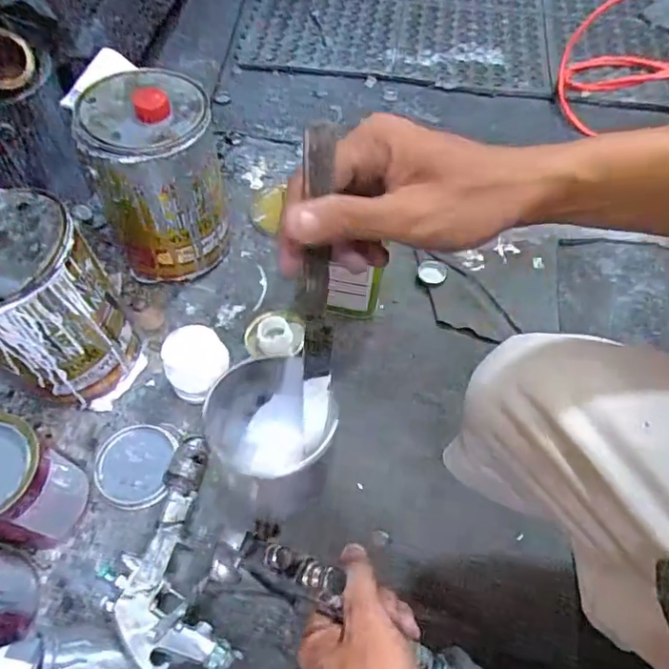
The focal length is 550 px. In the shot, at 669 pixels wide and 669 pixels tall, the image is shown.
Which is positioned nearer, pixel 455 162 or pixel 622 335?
pixel 455 162

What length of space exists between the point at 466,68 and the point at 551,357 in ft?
2.826

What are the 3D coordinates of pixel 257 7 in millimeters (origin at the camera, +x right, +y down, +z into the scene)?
(-151, -645, 1083)

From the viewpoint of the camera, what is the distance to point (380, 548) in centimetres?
59.7

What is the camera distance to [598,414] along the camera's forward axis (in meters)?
0.353

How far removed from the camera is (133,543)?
1.968 ft

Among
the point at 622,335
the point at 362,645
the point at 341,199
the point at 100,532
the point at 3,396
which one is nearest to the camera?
the point at 341,199

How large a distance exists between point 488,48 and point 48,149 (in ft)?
2.780

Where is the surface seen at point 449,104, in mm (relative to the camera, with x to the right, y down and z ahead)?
(213, -427, 1020)

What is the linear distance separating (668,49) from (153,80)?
113.1 centimetres

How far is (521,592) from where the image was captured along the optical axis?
1.889 ft

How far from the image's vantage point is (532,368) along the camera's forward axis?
390 millimetres

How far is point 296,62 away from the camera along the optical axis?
1.044 meters

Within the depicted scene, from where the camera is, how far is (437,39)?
1.115 meters

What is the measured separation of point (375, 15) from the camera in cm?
113.5

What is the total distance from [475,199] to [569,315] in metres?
0.603

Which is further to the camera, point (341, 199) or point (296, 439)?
point (296, 439)

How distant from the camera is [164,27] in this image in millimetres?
990

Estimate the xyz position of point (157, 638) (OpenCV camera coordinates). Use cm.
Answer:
(-15.8, 27.1, 48.9)

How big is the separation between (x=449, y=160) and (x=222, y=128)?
778 mm

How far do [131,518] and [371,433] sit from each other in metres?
0.291

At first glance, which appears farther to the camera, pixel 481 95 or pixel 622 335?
pixel 481 95

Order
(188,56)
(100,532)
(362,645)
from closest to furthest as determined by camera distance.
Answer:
(362,645)
(100,532)
(188,56)
